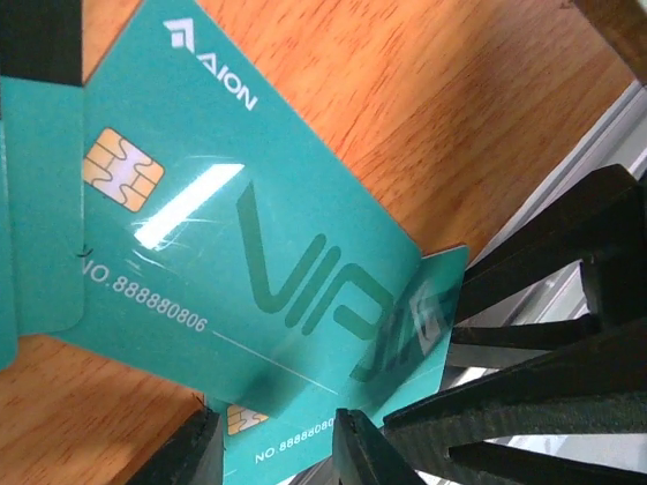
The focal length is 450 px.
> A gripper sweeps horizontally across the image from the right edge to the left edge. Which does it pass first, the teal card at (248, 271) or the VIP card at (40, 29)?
the teal card
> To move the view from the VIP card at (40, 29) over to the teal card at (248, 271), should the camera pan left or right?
right
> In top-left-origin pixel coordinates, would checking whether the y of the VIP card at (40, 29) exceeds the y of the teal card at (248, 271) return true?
no
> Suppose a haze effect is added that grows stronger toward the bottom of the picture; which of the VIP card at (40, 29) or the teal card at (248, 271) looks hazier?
the teal card
